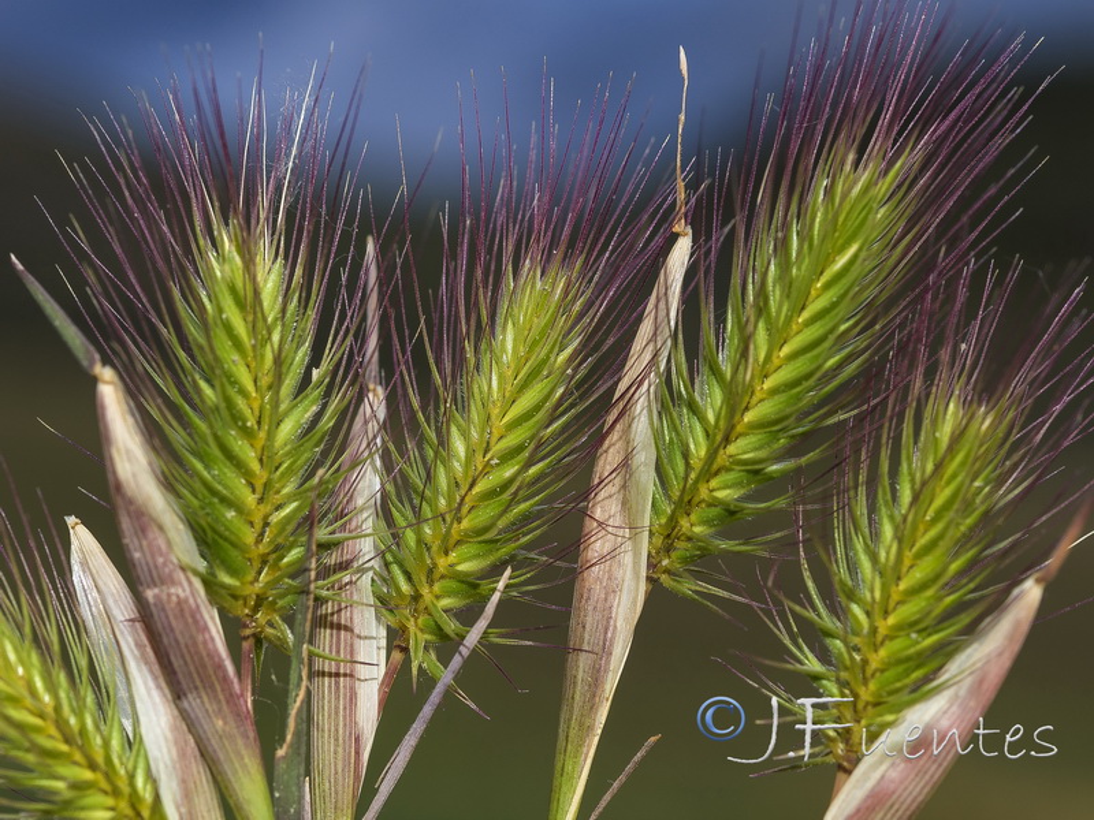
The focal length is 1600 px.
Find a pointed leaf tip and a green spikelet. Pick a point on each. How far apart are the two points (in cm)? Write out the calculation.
Pointed leaf tip: pixel (60, 320), depth ≈ 9.1 cm
Green spikelet: pixel (773, 361), depth ≈ 10.9 cm
Offset in the image plane ≈ 4.3 cm
Depth offset = 10.9 − 9.1 = 1.8 cm
Straight-line distance = √(offset in the image plane² + depth offset²) = √(4.3² + 1.8²) = 4.7 cm
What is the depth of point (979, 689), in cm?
10.4
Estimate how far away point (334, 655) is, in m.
0.113
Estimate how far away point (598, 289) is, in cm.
11.2
